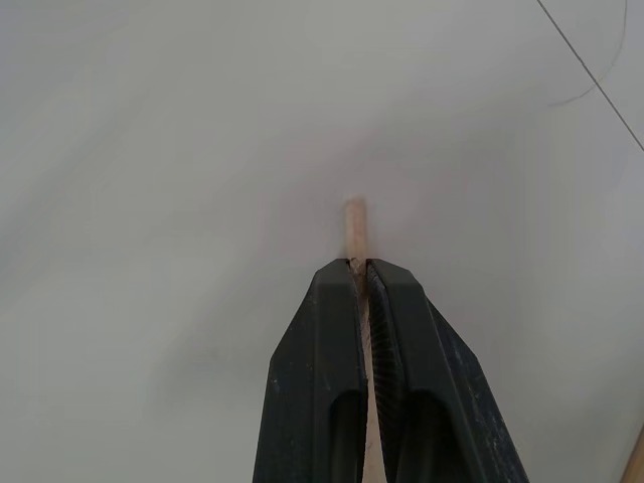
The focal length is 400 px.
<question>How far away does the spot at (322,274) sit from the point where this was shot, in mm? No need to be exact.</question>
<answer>84 millimetres</answer>
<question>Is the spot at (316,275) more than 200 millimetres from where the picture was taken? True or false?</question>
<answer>false</answer>
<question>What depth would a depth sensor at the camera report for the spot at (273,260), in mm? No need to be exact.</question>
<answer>103 millimetres</answer>
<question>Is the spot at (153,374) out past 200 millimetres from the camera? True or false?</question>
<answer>false</answer>
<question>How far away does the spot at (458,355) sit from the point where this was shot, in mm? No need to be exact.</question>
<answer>66 millimetres</answer>
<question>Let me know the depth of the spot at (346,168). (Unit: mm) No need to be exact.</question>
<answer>104 millimetres</answer>
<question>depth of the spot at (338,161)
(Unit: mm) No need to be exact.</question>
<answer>104 millimetres</answer>
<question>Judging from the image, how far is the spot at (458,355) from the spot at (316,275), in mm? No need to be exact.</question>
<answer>32 millimetres</answer>
